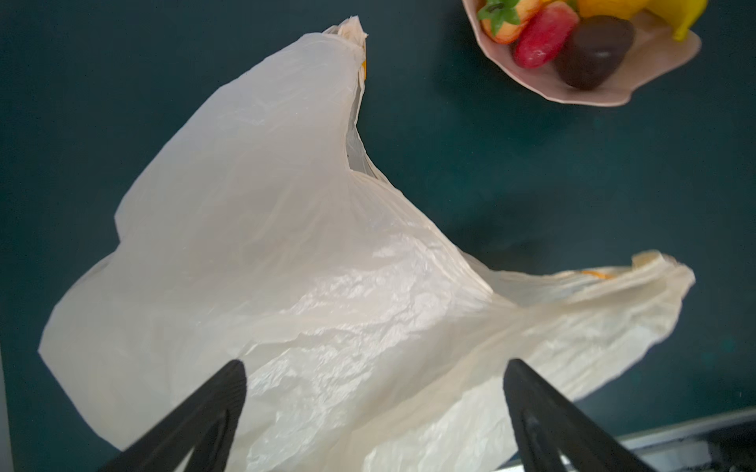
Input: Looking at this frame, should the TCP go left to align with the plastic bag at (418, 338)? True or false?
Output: false
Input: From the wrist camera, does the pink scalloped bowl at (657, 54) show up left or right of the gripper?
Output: right
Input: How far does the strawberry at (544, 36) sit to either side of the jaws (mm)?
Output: right 181 millimeters
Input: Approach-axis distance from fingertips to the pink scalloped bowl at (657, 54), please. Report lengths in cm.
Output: about 25.2 centimeters
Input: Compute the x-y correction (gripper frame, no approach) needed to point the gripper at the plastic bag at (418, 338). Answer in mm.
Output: right 39 millimeters; down 85 millimeters
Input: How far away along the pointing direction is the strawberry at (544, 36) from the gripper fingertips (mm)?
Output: about 264 millimeters
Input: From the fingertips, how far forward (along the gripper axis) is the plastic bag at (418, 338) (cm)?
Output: about 9.5 centimeters
